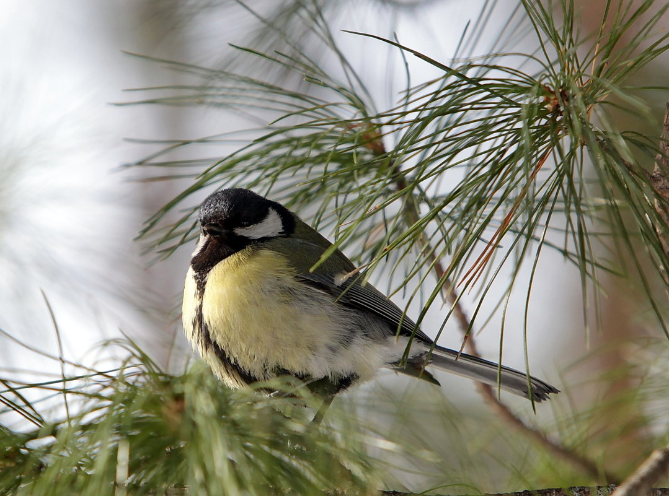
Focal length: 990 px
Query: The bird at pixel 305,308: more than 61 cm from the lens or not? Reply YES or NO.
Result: NO.
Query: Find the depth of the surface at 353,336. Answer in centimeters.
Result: 32.0 cm.
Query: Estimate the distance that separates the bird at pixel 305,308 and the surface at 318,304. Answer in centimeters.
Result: 0.6 cm.
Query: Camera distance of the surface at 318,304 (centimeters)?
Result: 31.4 cm.
